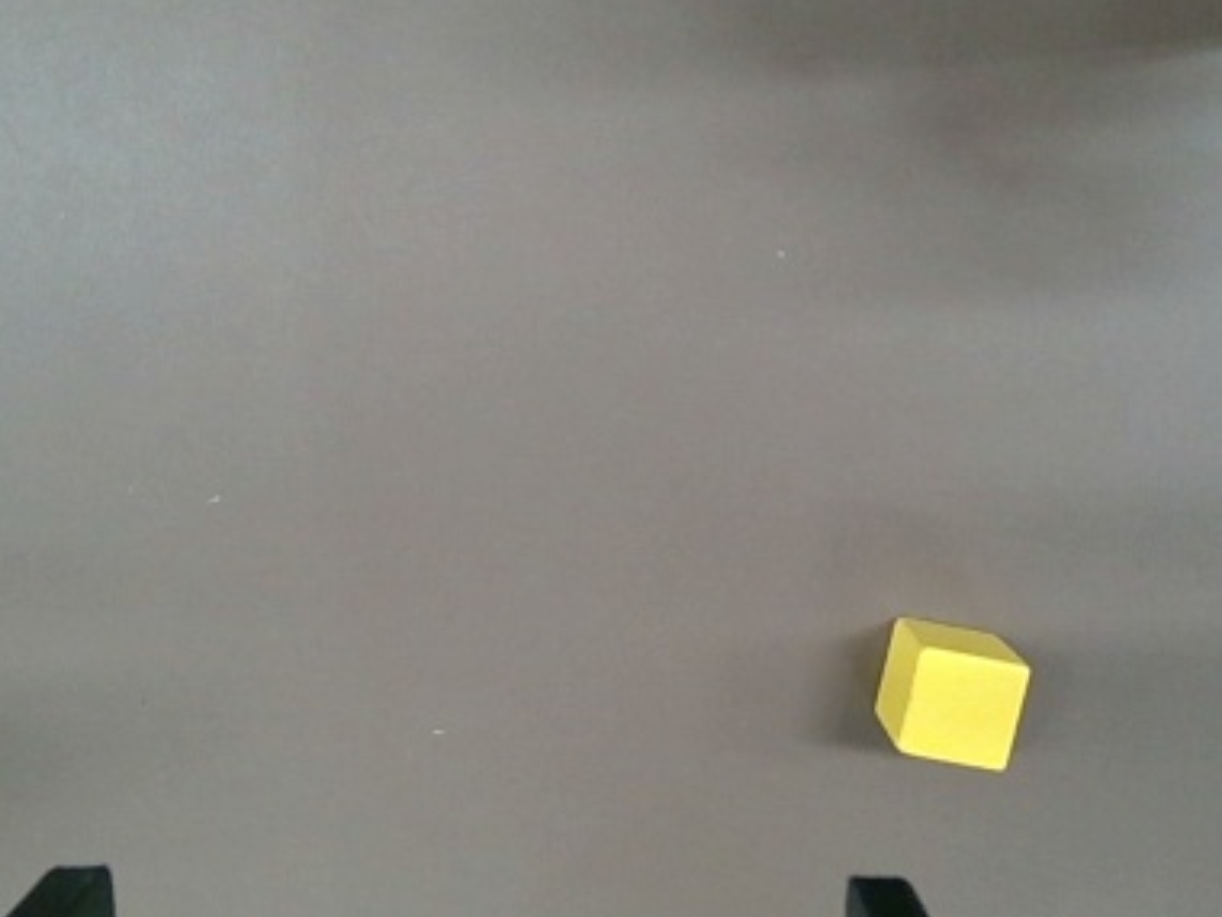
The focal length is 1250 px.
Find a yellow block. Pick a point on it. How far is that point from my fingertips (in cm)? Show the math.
Where the fingertips would meet: pixel (492, 908), depth ≈ 16.4 cm
Yellow block: pixel (947, 706), depth ≈ 53.6 cm
Forward = object depth − fingertip depth = 53.6 − 16.4 = 37.2 cm
Right of the fingertips ≈ 17.2 cm
Down from the fingertips ≈ 4.8 cm
Distance = √(forward² + right² + down²) = √(37.2² + 17.2² + 4.8²) = 41.3 cm
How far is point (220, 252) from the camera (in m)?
0.561
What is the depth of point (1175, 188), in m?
0.546
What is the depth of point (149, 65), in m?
0.549
